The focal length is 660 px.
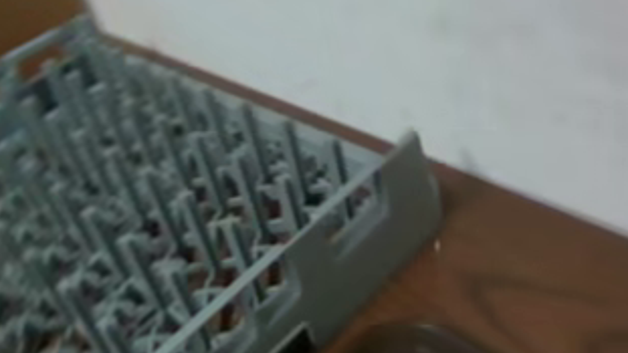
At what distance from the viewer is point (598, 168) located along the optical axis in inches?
19.08

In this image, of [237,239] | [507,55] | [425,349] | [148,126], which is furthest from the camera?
[148,126]

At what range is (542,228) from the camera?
52.3 centimetres

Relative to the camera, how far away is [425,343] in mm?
456

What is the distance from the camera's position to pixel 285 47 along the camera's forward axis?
671 millimetres

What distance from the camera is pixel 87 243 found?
575 millimetres

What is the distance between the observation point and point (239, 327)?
0.413m

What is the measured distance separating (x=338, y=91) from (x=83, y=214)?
10.69 inches

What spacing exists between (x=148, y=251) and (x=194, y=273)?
5.2 centimetres

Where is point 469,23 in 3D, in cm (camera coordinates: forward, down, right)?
(49.2, -11.6, 11.7)

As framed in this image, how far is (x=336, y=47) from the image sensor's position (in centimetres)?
61.7

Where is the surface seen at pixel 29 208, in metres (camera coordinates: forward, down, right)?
(0.642, 0.032, -0.280)

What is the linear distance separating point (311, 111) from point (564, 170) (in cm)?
28.4

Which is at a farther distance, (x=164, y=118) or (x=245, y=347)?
(x=164, y=118)

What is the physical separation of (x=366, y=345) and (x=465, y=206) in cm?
16.1

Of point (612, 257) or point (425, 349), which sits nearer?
point (425, 349)

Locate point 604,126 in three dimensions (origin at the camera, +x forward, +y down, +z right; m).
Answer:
(0.460, -0.036, 0.205)

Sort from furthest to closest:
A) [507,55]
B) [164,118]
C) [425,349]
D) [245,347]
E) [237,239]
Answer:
1. [164,118]
2. [237,239]
3. [507,55]
4. [425,349]
5. [245,347]

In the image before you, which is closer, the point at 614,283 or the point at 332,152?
the point at 614,283

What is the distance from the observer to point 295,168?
58.6cm

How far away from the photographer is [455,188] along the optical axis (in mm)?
579

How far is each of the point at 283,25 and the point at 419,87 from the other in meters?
0.163

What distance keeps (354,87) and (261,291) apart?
27.3cm
